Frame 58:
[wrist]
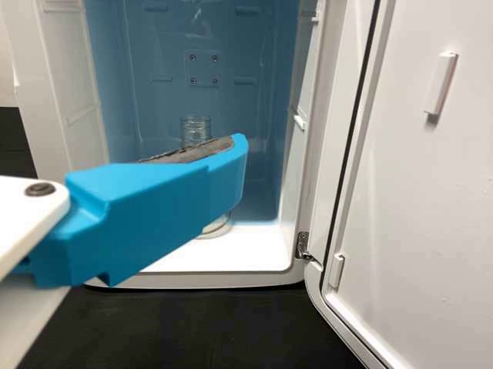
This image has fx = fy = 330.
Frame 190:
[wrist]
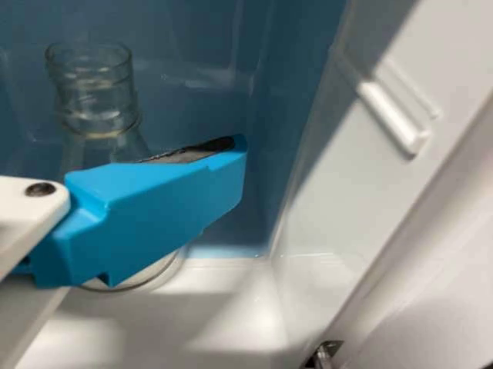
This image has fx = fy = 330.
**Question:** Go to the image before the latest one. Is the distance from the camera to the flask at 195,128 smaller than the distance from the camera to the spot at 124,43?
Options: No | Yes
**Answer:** Yes

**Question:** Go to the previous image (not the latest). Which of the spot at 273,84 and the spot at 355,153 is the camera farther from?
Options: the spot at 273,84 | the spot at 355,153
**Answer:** the spot at 273,84

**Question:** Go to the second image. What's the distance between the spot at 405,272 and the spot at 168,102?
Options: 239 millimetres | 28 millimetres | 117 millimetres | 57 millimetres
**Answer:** 239 millimetres

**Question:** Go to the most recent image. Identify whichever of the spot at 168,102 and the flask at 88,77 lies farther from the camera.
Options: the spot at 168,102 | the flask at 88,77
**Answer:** the spot at 168,102

